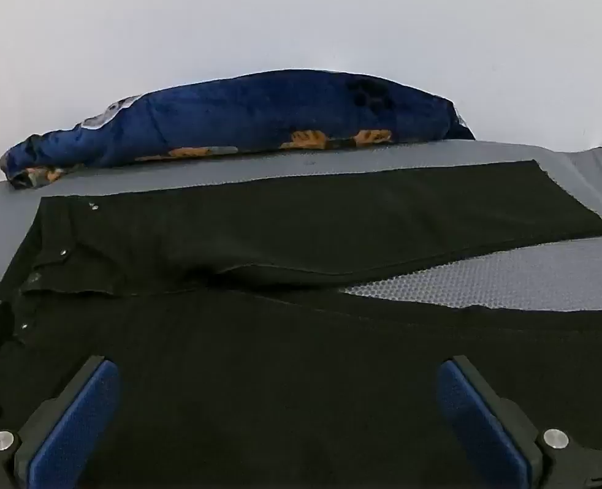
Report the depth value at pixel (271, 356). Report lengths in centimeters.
Roughly 29.3 centimeters from the viewpoint.
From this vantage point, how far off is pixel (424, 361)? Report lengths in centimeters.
Maybe 28.1 centimeters.
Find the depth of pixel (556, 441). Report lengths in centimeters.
The depth is 6.4 centimeters.
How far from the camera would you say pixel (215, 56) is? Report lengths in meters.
Its depth is about 0.587 meters.
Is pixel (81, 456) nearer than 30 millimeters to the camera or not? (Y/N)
N.
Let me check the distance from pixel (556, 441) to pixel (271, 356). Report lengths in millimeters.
About 248 millimeters.
